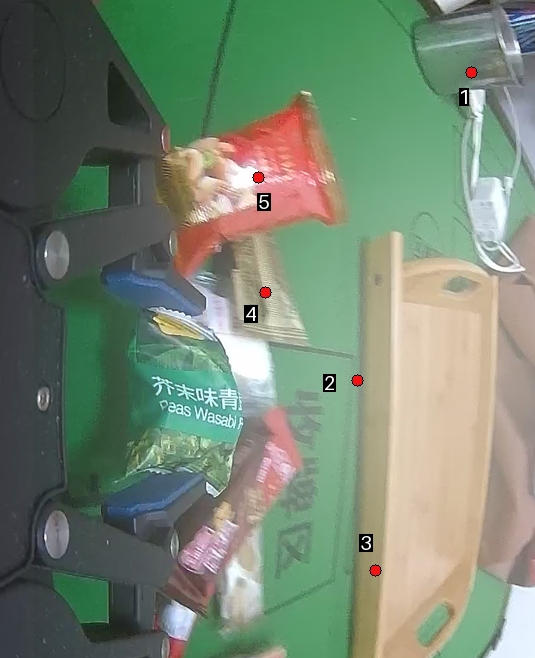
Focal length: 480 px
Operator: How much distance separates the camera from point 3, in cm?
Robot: 29.8 cm
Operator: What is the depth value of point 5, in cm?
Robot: 17.8 cm
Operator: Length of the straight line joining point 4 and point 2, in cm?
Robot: 12.9 cm
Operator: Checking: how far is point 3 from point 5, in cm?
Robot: 26.9 cm
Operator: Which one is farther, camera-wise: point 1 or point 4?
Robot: Point 1
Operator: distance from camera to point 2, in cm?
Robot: 31.2 cm
